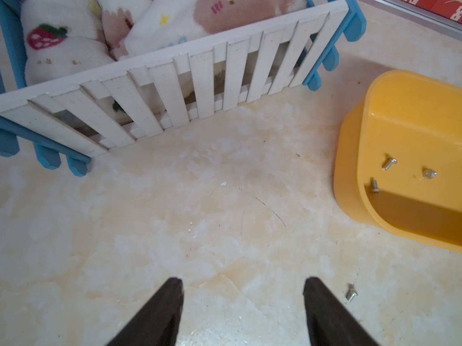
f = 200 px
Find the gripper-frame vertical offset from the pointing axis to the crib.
Moving 2.5 inches up aligns it.
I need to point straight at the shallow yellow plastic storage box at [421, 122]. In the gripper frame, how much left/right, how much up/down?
The gripper should go 9.5 inches to the right and 1.1 inches up.
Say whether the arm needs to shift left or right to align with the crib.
Left, judging by the image.
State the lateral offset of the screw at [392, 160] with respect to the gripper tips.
Should be 7.6 inches to the right.
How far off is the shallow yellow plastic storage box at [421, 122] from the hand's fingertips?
My estimate: 12.6 inches.
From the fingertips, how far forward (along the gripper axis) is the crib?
Close to 3.0 inches.
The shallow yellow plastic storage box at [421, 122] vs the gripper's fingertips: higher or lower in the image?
In the image, the shallow yellow plastic storage box at [421, 122] appears higher than the gripper's fingertips.
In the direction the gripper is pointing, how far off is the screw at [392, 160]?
6.9 inches or so.
